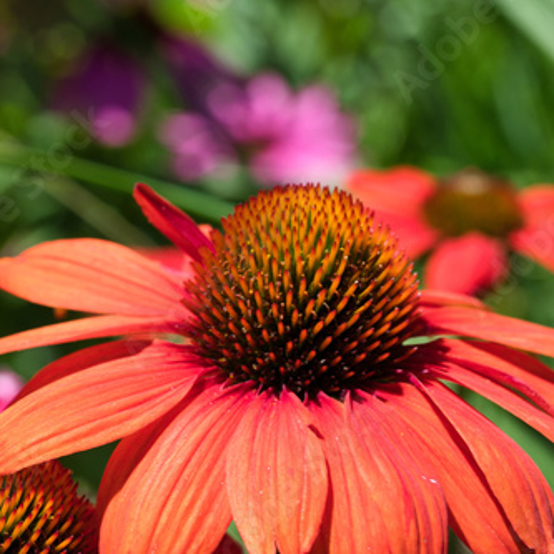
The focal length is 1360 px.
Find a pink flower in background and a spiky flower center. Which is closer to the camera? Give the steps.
Pink flower in background: pixel (263, 133), depth ~ 52.3 cm
Spiky flower center: pixel (303, 295), depth ~ 19.5 cm
Comparison: 19.5 < 52.3
Answer: spiky flower center
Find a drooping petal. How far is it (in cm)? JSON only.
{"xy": [87, 408], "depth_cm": 17.4}
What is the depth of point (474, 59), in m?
0.547
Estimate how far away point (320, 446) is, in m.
0.170
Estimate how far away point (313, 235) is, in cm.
19.9
